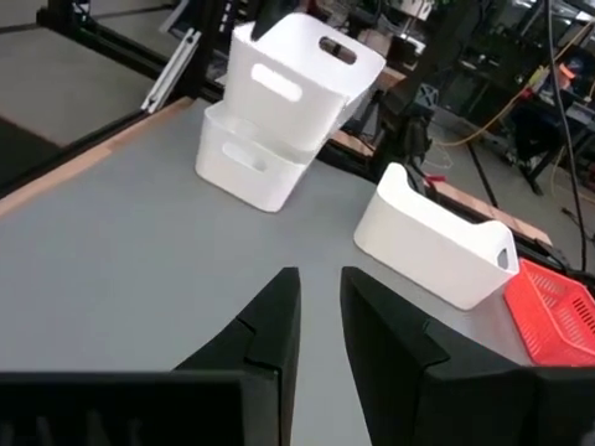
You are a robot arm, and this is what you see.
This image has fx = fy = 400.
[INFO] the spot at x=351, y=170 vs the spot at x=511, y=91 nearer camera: The spot at x=351, y=170
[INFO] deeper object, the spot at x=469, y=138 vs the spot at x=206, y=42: The spot at x=469, y=138
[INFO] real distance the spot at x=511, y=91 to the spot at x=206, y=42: 3692mm
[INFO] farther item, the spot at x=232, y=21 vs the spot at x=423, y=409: The spot at x=232, y=21
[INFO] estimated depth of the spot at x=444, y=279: 504mm
